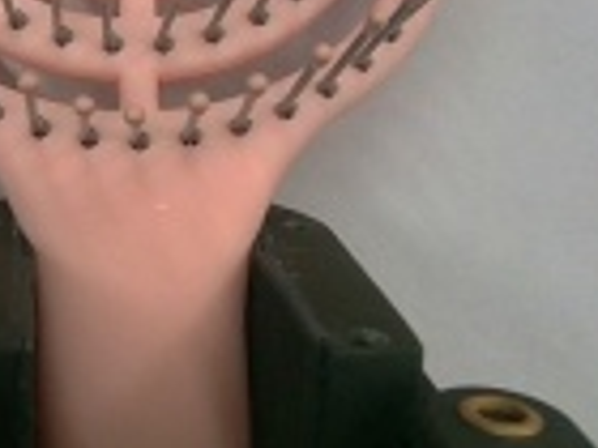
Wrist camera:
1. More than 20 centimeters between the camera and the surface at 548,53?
No.
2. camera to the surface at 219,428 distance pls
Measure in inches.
Approximately 3 inches.
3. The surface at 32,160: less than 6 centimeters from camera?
No.
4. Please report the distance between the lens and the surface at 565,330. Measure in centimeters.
Approximately 12 centimeters.
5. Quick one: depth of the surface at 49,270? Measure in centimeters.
Approximately 8 centimeters.
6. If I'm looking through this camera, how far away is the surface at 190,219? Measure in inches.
Approximately 3 inches.
